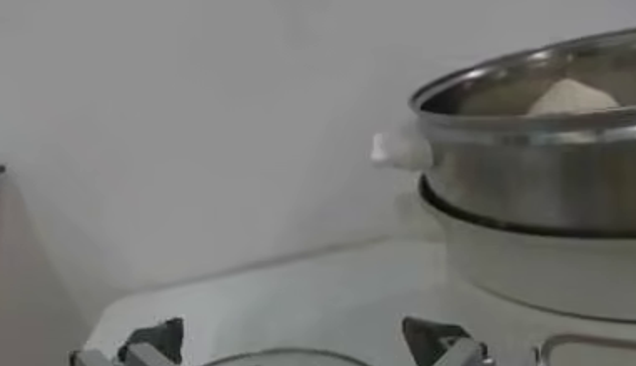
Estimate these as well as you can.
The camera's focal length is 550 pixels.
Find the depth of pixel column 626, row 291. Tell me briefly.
Maybe 32.4 cm.
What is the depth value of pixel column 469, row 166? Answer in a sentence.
Pixel column 469, row 166 sits about 37.1 cm away.
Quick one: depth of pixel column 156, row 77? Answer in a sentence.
The camera is 69.2 cm from pixel column 156, row 77.
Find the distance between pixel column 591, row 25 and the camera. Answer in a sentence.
It's roughly 70.9 cm from the lens.
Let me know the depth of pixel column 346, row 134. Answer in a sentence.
It's about 72.7 cm away.
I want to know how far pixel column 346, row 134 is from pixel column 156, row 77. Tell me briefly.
Approximately 25.5 cm.
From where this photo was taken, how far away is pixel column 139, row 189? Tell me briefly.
About 72.8 cm from the camera.
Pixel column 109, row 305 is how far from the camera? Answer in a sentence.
It's about 73.4 cm away.
